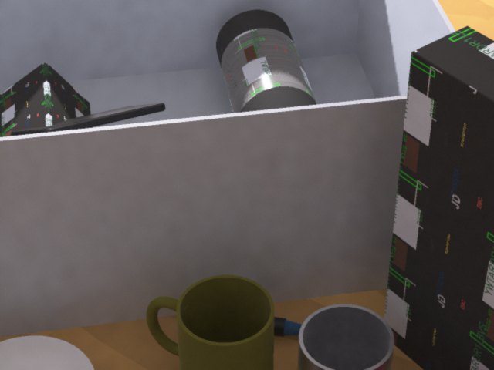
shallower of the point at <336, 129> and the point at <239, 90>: The point at <336, 129>
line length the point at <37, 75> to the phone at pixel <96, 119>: 12 centimeters
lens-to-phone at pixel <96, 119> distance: 112 centimeters
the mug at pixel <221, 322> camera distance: 100 centimeters
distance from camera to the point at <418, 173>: 90 centimeters
